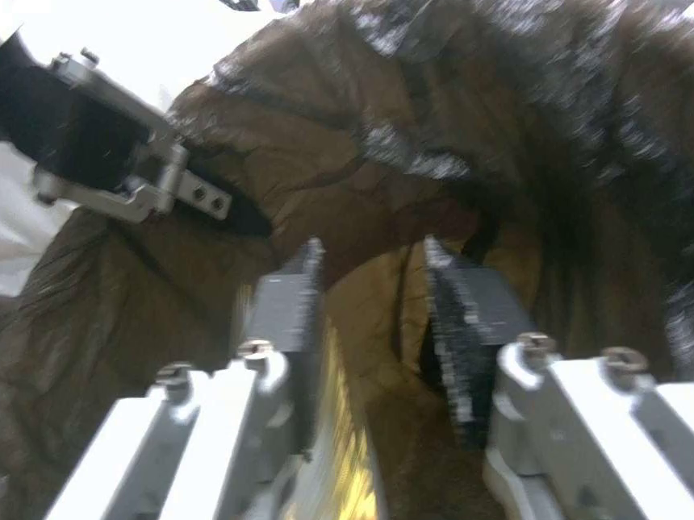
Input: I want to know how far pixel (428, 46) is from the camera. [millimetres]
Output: The depth is 172mm.
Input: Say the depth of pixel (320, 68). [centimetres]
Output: It's about 18.7cm away.
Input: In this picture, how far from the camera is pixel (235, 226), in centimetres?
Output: Maybe 22.2cm.
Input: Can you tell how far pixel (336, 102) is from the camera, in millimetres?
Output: 195mm, roughly.
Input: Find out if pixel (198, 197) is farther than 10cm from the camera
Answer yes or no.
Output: yes
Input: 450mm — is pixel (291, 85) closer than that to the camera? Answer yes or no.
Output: yes
